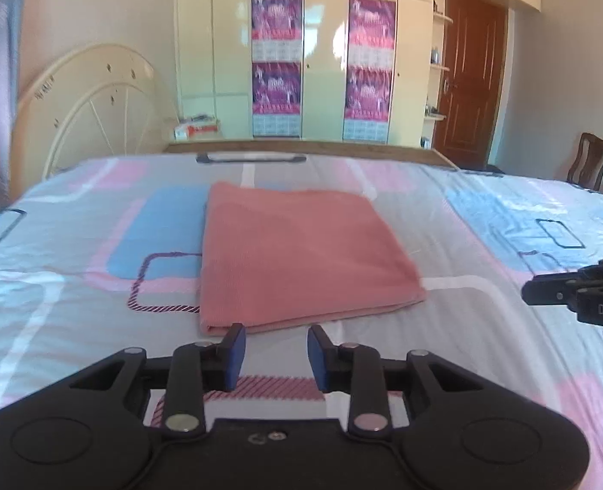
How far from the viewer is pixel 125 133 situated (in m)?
1.411

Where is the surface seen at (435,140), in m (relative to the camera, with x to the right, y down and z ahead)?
(1.500, -1.171, 3.209)

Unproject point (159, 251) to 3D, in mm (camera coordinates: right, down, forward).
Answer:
(-183, 7, 383)

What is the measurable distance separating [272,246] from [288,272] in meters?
0.051

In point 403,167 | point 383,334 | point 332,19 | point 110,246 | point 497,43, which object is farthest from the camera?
point 497,43

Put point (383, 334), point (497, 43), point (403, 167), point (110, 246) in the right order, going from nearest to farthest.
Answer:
point (383, 334) → point (110, 246) → point (403, 167) → point (497, 43)

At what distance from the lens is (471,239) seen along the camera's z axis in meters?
0.449

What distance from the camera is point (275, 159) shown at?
0.686m

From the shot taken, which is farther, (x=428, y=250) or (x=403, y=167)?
(x=403, y=167)

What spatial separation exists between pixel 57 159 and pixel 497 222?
1.310 m

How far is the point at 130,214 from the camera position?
0.456 m

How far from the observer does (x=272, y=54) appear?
7.385 feet

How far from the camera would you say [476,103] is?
117.29 inches

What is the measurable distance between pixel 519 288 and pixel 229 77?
258.8cm

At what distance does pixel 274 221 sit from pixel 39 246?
366 millimetres

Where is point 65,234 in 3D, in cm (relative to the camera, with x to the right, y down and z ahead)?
(-36.3, -2.0, 39.5)

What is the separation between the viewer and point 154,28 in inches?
64.31

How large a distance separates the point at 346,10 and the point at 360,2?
0.480ft

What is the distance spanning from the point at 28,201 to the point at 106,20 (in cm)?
123.8

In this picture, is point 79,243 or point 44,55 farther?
point 44,55

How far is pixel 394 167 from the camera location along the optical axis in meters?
0.685

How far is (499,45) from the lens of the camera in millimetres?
2573

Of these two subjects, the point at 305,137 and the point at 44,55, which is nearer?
the point at 44,55
